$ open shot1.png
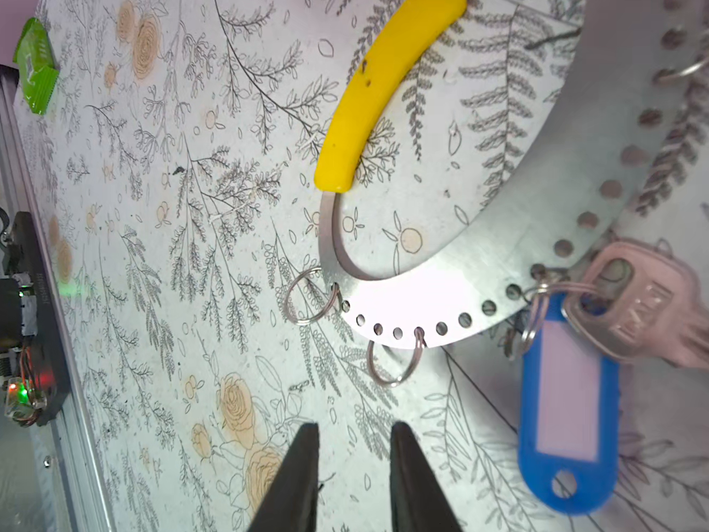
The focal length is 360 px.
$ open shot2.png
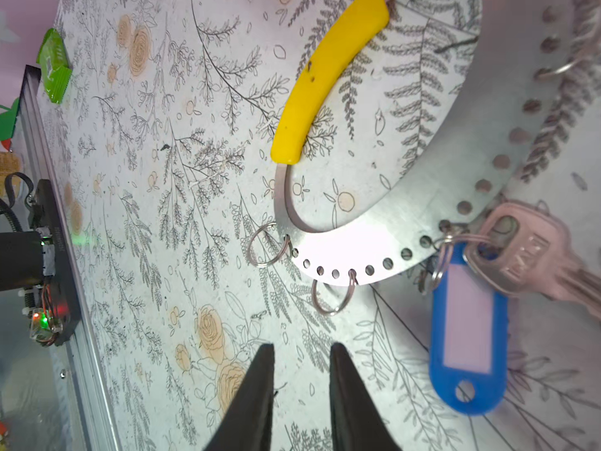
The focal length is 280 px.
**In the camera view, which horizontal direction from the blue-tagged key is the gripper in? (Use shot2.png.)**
left

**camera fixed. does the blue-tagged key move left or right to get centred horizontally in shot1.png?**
left

